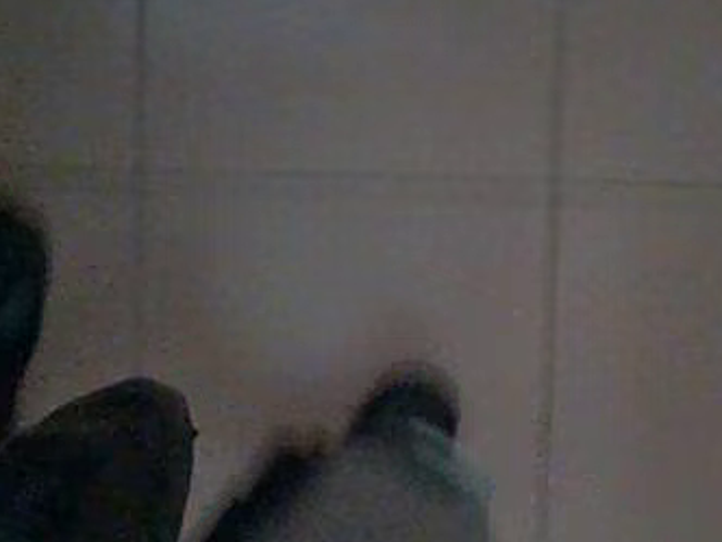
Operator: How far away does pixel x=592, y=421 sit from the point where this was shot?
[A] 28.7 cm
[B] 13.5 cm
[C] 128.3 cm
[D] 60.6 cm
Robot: [D]
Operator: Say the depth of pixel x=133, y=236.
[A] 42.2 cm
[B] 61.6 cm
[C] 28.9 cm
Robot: [B]
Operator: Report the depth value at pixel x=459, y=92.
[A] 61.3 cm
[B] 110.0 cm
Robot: [A]
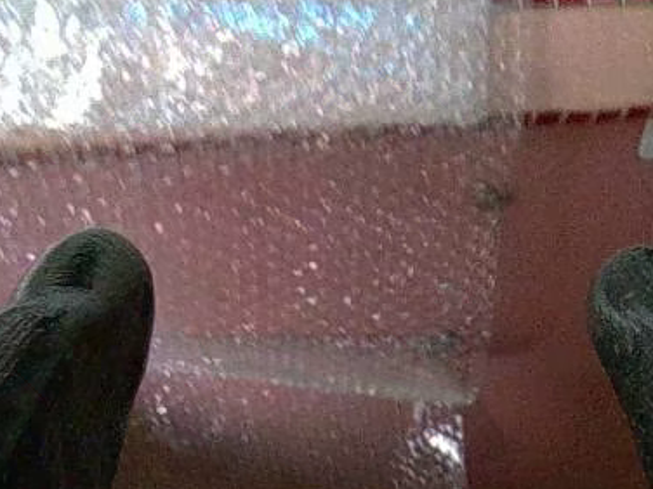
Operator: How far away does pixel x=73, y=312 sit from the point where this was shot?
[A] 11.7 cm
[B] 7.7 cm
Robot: [B]
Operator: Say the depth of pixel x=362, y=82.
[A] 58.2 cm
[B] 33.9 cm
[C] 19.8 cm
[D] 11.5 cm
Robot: [B]
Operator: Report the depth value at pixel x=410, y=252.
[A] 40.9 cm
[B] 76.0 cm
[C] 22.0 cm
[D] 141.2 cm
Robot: [A]
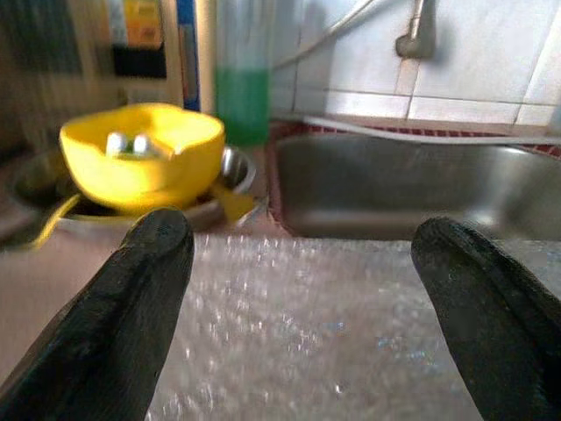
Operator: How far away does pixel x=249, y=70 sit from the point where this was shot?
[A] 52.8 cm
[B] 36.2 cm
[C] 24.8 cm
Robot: [B]
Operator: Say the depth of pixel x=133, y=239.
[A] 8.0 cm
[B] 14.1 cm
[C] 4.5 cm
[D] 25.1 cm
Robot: [A]
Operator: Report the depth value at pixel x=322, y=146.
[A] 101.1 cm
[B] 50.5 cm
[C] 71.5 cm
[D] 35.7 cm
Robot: [B]
